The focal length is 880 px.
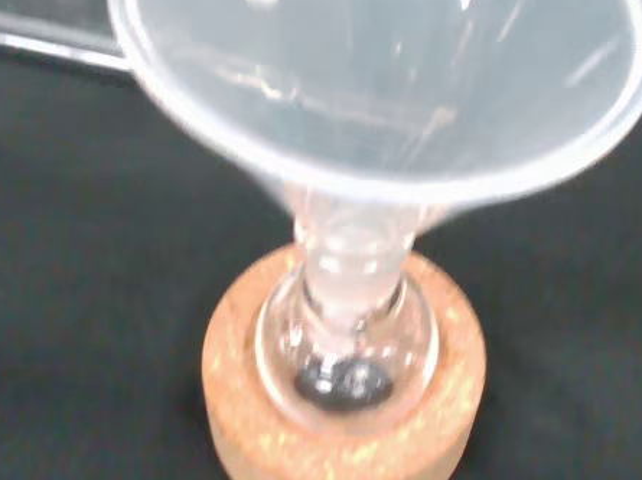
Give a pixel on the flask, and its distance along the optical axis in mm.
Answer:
(344, 346), 225 mm

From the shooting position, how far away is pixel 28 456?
0.257 metres

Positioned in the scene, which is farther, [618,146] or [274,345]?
[618,146]

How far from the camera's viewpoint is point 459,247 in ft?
0.992

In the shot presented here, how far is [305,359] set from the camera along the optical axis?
228mm

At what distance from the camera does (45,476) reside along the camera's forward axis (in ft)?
0.831

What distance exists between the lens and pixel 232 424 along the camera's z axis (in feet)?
0.751

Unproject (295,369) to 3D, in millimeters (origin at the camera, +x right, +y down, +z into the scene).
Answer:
(-7, 34, 230)

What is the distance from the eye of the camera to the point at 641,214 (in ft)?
1.029

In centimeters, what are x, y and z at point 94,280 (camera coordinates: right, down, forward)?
(-7.3, 1.3, 29.3)

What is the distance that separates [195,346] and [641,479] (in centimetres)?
13.8

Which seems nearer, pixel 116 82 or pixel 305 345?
pixel 305 345

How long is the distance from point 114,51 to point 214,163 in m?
0.073

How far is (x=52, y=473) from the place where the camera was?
0.254 m

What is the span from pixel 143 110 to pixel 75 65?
3.8 cm

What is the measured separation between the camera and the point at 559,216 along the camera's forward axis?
31.2cm

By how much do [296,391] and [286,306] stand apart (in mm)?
22
